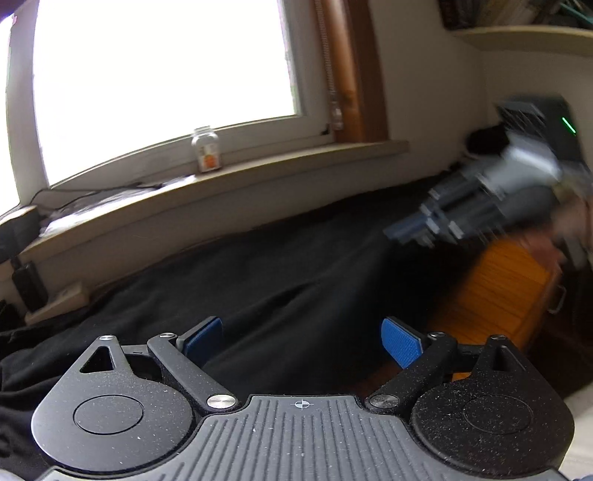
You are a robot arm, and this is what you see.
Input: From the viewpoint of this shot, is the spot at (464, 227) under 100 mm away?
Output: Nope.
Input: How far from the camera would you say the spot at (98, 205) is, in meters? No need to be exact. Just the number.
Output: 0.36
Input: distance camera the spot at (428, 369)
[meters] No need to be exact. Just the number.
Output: 0.07
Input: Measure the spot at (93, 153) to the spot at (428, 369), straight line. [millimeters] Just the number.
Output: 585
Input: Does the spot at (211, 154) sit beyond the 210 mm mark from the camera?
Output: Yep.
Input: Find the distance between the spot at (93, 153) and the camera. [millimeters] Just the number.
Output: 395
